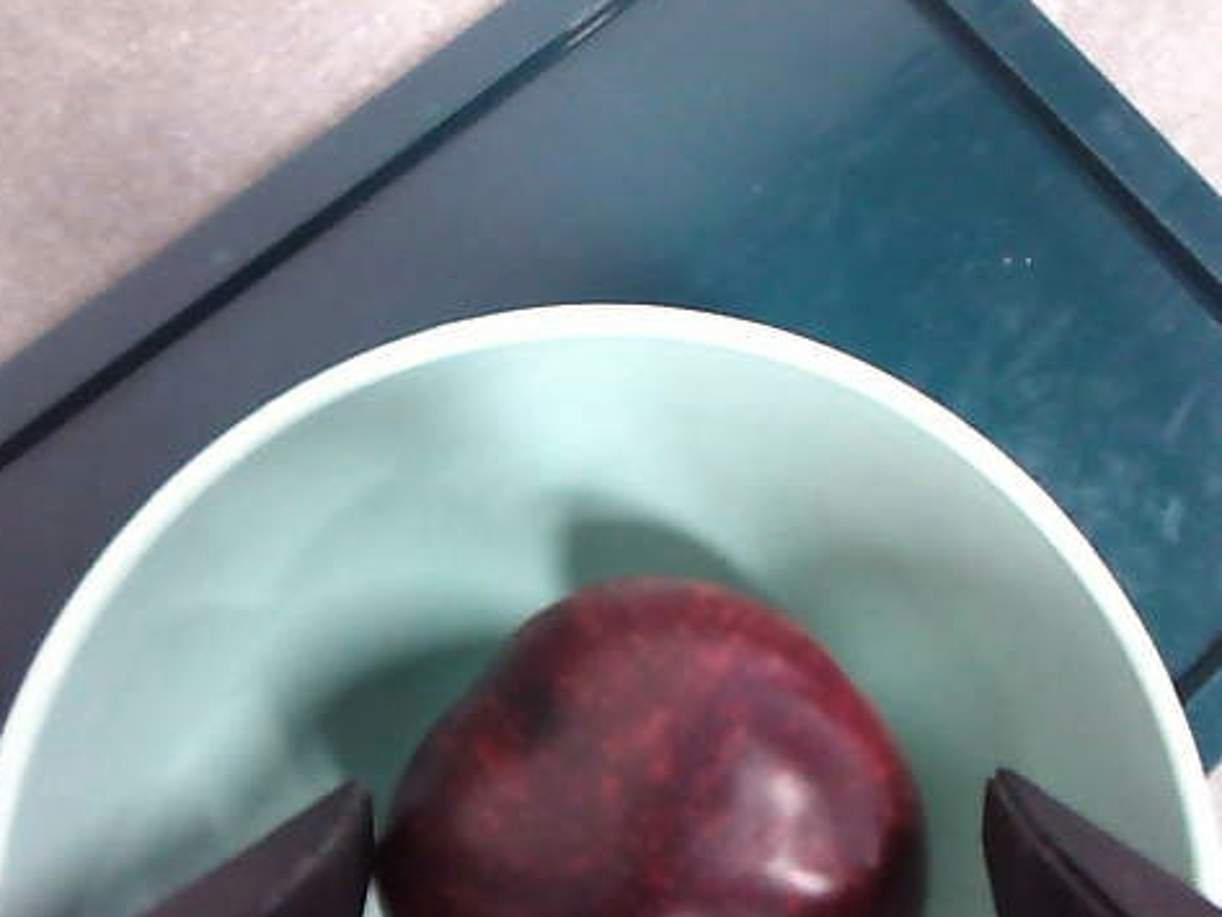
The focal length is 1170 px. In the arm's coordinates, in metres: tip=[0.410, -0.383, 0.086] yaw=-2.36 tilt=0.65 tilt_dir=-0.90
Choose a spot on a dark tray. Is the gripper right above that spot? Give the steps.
Dark tray: at (804, 120)
Where the gripper would land: (692, 810)
Error right in the picture ≈ 0.023 m
Error up in the picture ≈ 0.115 m
Picture right, in the arm's axes = (cos(yaw), sin(yaw)) = (cos(-2.36), sin(-2.36)) = (-0.710, -0.704)
Picture up, in the arm's axes = (-sin(yaw), cos(yaw)) = (0.704, -0.710)
Move = error right × picture right + error up × picture up = 0.023 × (-0.710, -0.704) + 0.115 × (0.704, -0.710) = (0.065, -0.098) m
New position = tip + move = (0.410, -0.383) + (0.065, -0.098) = (0.475, -0.481) m
Length of the move = √(0.065² + (-0.098)²) = 0.118 m
Lined up (within 0.02 m)? 0.118 ≥ 0.02, so no
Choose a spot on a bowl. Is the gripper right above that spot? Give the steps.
Bowl: at (259, 649)
Where the gripper would land: (692, 810)
Error right in the picture ≈ -0.052 m
Error up in the picture ≈ 0.020 m
Picture right, in the arm's axes = (cos(yaw), sin(yaw)) = (cos(-2.36), sin(-2.36)) = (-0.710, -0.704)
Picture up, in the arm's axes = (-sin(yaw), cos(yaw)) = (0.704, -0.710)
Move = error right × picture right + error up × picture up = -0.052 × (-0.710, -0.704) + 0.020 × (0.704, -0.710) = (0.051, 0.022) m
New position = tip + move = (0.410, -0.383) + (0.051, 0.022) = (0.461, -0.361) m
Length of the move = √(0.051² + 0.022²) = 0.056 m
Lined up (within 0.02 m)? 0.056 ≥ 0.02, so no
